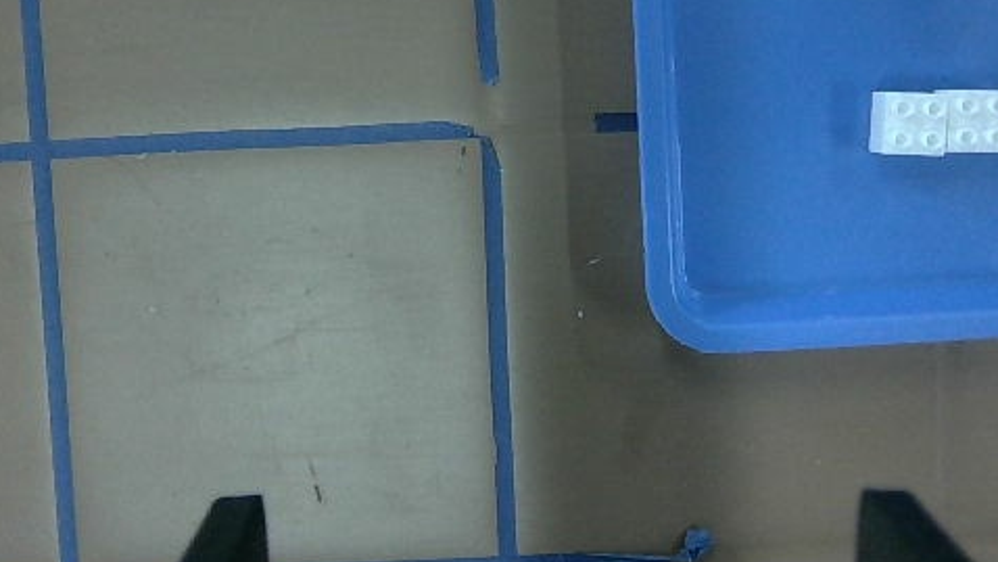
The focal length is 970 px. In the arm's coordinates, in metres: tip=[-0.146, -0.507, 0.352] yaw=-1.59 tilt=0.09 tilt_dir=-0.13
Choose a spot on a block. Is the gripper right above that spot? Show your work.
Block: at (907, 120)
Spot straight below the gripper: (515, 248)
Gap right in the image ≈ 0.200 m
Gap up in the image ≈ 0.064 m
Image right, in the arm's axes = (cos(yaw), sin(yaw)) = (cos(-1.59), sin(-1.59)) = (-0.019, -1.000)
Image up, in the arm's axes = (-sin(yaw), cos(yaw)) = (1.000, -0.019)
Move = gap right × image right + gap up × image up = 0.200 × (-0.019, -1.000) + 0.064 × (1.000, -0.019) = (0.060, -0.201) m
New position = tip + move = (-0.146, -0.507) + (0.060, -0.201) = (-0.086, -0.708) m
Distance to move = √(0.060² + (-0.201)²) = 0.210 m
Lined up (within 0.02 m)? 0.210 ≥ 0.02, so no
